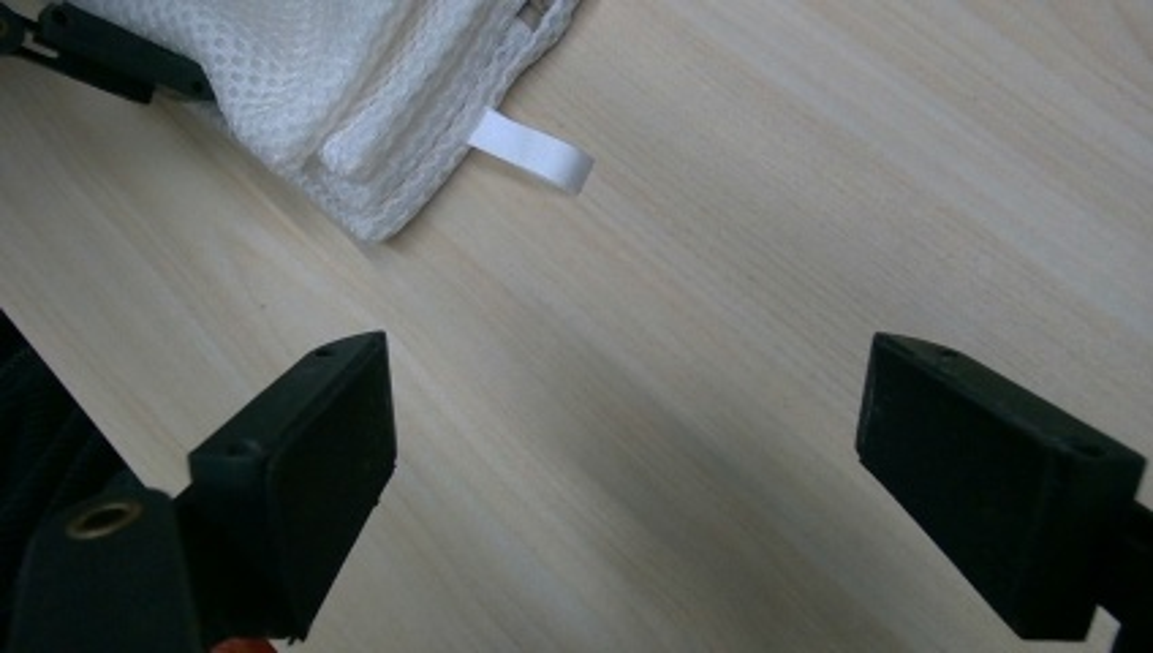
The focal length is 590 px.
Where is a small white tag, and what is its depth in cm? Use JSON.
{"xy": [537, 151], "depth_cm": 15.1}
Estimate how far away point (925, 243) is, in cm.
13.4
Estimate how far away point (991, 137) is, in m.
0.13
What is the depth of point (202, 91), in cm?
15.7
